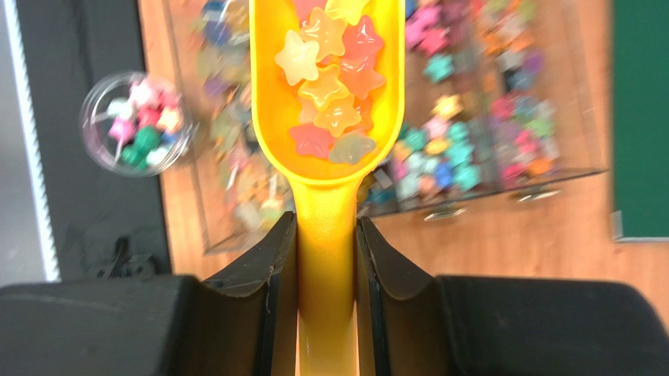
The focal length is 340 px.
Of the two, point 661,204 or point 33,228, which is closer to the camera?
point 661,204

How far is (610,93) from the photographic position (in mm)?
319

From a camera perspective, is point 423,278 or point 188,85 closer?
point 423,278

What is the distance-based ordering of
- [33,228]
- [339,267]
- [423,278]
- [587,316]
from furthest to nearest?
[33,228]
[339,267]
[423,278]
[587,316]

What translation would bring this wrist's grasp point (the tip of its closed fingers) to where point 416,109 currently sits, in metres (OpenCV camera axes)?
(0.084, -0.093, 0.178)

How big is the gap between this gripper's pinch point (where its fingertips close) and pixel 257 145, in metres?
0.208

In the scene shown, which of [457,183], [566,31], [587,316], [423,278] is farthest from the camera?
[566,31]

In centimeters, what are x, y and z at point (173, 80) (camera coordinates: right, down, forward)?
(-15.7, -10.7, 33.6)

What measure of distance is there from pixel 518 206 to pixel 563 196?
4.5cm

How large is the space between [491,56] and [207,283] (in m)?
0.331

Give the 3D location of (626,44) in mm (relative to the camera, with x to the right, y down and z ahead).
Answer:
(280, -134, 315)

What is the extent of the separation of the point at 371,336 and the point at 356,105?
7.1cm

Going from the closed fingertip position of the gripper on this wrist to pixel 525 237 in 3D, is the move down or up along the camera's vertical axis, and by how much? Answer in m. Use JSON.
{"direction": "down", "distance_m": 0.033}

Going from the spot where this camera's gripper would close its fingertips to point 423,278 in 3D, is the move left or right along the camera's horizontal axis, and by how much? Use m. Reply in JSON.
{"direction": "right", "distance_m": 0.023}

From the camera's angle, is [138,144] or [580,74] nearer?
[138,144]

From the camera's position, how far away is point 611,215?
0.326 m

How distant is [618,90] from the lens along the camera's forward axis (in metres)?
0.317

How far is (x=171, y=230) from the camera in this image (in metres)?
0.343

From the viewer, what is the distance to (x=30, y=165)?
1.115ft

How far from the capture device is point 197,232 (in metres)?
0.342

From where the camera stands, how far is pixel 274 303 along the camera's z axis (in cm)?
7.1

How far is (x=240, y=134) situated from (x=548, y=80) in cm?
30.4

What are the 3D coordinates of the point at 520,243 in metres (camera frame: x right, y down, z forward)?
(0.189, 0.055, 0.331)

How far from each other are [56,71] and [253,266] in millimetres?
377

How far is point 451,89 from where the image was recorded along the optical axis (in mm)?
323

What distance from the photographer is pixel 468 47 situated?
31.5 cm

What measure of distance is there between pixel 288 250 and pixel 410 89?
26.9 cm
